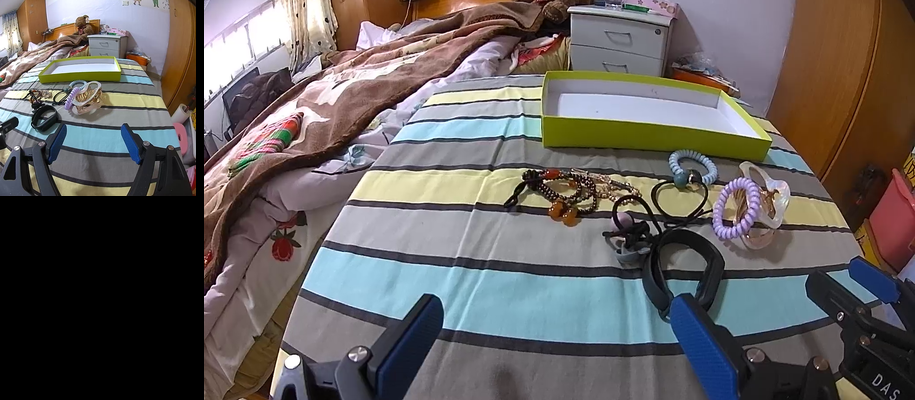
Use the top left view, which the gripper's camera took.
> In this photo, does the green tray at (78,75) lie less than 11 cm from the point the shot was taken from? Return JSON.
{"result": false}
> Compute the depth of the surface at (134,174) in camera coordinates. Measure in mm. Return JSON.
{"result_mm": 97}
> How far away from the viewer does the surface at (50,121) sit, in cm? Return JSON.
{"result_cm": 16}
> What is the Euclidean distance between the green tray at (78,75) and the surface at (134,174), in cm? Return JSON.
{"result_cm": 28}
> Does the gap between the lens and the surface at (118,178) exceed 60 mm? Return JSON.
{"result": true}
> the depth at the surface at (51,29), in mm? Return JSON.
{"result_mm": 1488}
